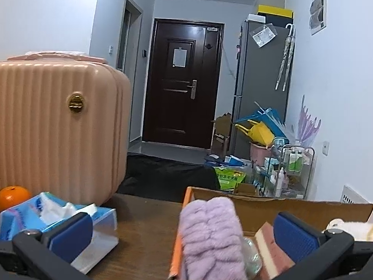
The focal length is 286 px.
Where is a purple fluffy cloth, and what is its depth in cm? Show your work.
Location: (210, 241)
Edge pixels: (181, 244), (244, 242)
Apparent span = √((244 − 181)² + (244 − 242)²) = 63 px
Real span ≈ 5.7 cm
Distance from the camera = focal length × real span ÷ apparent span = 286 × 5.7 ÷ 63 = 25.9 cm
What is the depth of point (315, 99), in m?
2.018
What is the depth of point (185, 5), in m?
4.446
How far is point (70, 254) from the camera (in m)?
0.111
